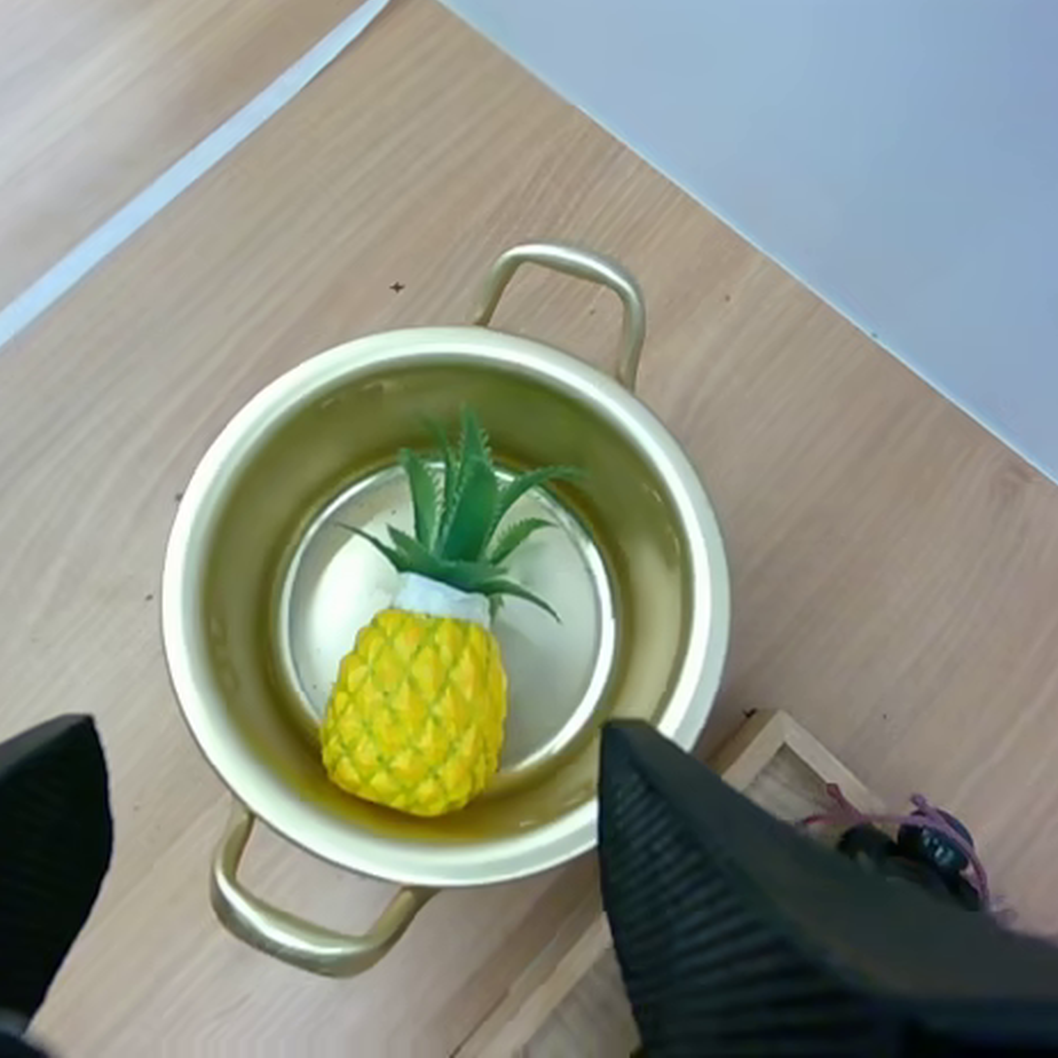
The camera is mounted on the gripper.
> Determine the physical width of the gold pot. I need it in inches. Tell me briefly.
6.5 inches
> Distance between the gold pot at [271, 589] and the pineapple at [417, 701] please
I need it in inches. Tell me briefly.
About 3.1 inches.
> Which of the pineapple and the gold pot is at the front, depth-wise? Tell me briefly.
The pineapple, I think.
